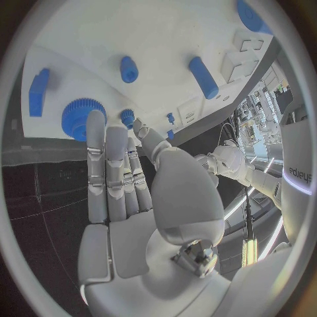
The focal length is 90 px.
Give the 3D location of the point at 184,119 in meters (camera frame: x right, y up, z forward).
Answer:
(0.083, 0.088, 0.236)

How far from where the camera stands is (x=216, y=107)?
235mm

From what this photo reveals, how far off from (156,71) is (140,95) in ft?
0.106

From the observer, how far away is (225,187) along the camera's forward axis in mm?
1112

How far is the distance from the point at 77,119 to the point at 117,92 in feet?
0.173

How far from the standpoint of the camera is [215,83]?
6.2cm

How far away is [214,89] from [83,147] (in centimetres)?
24.5

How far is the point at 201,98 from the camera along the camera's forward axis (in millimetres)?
171

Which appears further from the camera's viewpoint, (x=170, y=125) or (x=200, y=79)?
(x=170, y=125)

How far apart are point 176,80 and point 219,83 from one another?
110 mm

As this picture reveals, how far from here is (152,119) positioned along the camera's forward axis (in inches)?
7.41

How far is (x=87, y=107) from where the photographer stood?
0.243ft

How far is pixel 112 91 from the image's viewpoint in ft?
0.282

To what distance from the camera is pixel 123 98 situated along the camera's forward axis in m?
0.103

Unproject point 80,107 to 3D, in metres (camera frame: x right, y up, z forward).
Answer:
(-0.078, 0.043, 0.068)

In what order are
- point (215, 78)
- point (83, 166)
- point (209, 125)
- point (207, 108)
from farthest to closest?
point (83, 166), point (209, 125), point (207, 108), point (215, 78)

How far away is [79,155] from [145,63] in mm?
234

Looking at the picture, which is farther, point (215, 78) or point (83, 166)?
point (83, 166)

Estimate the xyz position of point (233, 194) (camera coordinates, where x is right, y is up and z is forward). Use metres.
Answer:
(1.314, -0.490, 1.128)

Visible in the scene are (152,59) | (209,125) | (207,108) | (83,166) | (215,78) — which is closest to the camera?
(152,59)

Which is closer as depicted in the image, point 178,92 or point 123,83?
point 123,83

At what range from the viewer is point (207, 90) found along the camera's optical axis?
67 millimetres

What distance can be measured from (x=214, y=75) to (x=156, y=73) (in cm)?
11.1
